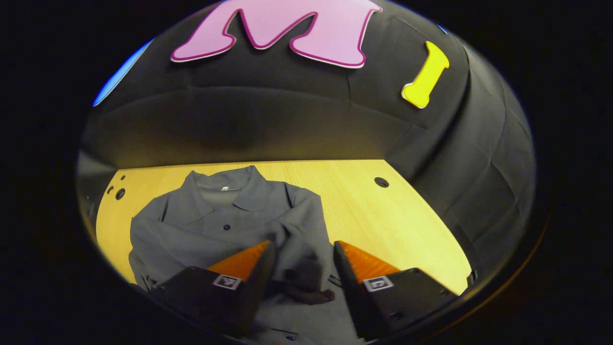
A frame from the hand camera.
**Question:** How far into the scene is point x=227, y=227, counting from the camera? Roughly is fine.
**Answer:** The range from the camera to point x=227, y=227 is 0.25 m.

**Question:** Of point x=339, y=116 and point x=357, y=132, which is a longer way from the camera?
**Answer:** Out of point x=339, y=116 and point x=357, y=132, the one further from the camera is point x=357, y=132.

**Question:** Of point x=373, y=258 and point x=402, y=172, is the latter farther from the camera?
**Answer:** Yes.

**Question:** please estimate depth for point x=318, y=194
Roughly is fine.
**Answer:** The camera's distance to point x=318, y=194 comes out to 0.35 m.

